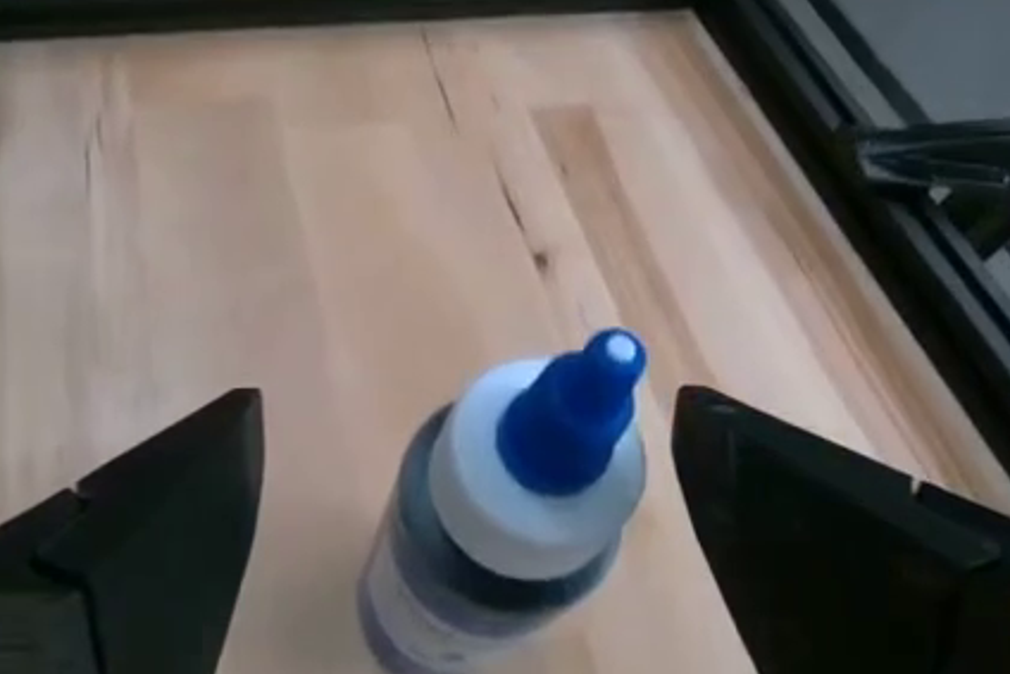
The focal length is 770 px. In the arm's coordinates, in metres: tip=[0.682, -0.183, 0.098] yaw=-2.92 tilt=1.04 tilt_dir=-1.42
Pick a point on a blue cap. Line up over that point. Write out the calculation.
Blue cap: at (568, 425)
Going straight down, the gripper lands at: (480, 417)
Offset right in the picture ≈ 0.007 m
Offset up in the picture ≈ -0.009 m
Picture right, in the arm's axes = (cos(yaw), sin(yaw)) = (cos(-2.92), sin(-2.92)) = (-0.976, -0.220)
Picture up, in the arm's axes = (-sin(yaw), cos(yaw)) = (0.220, -0.976)
Move = offset right · picture right + offset up · picture up = 0.007 · (-0.976, -0.220) + (-0.009) · (0.220, -0.976) = (-0.009, 0.007) m
Goal = tip + move = (0.682, -0.183) + (-0.009, 0.007) = (0.673, -0.176) m
Length of the move = √((-0.009)² + 0.007²) = 0.011 m
Already lined up (within 0.02 m)? 0.011 < 0.02, so yes
